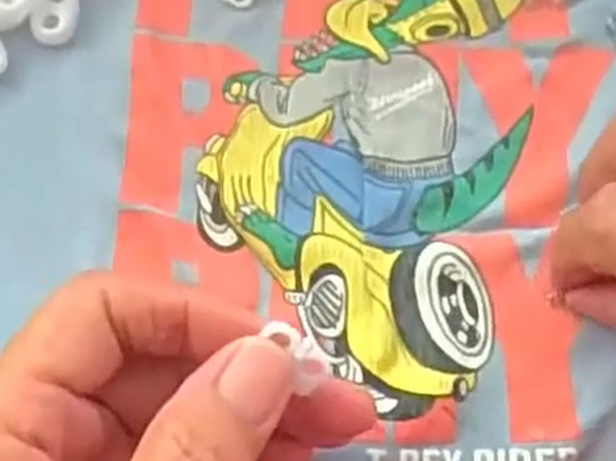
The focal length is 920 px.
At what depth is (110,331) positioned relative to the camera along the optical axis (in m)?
0.201

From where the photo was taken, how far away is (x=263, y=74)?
29.8 centimetres

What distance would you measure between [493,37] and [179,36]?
0.337 ft

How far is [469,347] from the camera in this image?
267mm

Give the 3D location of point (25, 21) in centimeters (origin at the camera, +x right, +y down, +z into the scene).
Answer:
(-9.2, -6.8, 29.7)

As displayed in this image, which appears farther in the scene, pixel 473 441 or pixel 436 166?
pixel 436 166

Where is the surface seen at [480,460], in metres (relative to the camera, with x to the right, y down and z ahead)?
(0.047, 0.063, 0.256)

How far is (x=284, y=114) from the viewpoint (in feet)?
0.961

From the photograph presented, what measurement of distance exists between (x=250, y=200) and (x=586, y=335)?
10.5cm

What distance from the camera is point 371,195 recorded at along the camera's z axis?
0.281 m

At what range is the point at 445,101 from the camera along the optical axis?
0.296 metres

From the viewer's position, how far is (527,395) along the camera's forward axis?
0.262 meters

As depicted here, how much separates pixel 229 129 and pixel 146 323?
10.2 centimetres

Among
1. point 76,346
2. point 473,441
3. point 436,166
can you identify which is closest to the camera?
point 76,346

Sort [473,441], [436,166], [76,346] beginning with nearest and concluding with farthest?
[76,346], [473,441], [436,166]

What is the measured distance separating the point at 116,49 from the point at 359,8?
8.2 cm

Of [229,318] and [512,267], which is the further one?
[512,267]

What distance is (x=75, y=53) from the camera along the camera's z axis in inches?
11.80

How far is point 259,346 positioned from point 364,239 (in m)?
0.083

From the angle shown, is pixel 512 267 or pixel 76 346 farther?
pixel 512 267

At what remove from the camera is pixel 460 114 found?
295 millimetres

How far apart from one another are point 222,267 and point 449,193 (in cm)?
7.3

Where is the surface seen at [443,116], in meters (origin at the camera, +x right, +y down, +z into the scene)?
(0.043, -0.036, 0.294)
